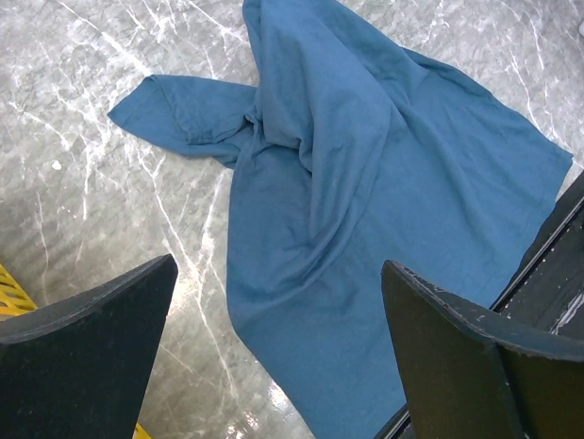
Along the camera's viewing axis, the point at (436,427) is 0.093 m out.
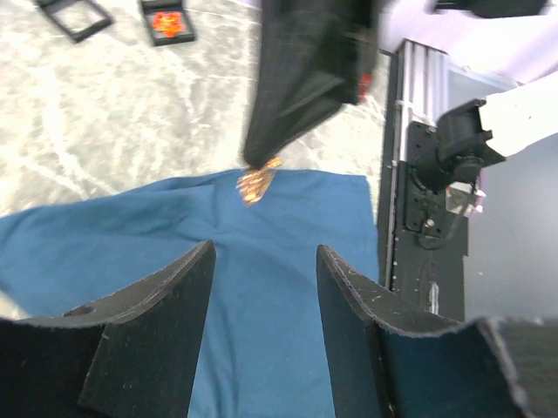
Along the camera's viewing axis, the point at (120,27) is 0.518 m out.
